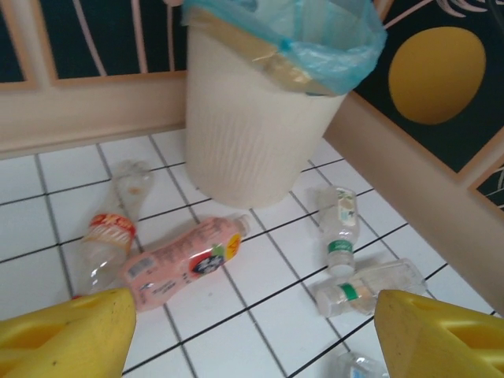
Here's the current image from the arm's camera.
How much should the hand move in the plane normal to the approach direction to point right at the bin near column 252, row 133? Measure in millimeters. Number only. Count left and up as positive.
(+1, -50)

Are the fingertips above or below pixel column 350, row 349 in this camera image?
above

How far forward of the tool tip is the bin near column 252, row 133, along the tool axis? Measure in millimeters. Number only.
359

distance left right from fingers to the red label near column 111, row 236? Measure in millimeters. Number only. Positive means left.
+182

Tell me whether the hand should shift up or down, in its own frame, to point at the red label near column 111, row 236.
down

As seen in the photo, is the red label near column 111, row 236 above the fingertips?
yes

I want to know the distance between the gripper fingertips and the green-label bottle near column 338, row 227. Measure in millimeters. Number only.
446

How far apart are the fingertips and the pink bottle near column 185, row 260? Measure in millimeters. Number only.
327

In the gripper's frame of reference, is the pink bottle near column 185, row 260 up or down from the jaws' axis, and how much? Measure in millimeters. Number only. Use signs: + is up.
-188

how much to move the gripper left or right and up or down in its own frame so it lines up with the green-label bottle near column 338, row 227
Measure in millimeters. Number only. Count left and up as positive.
(-142, -212)

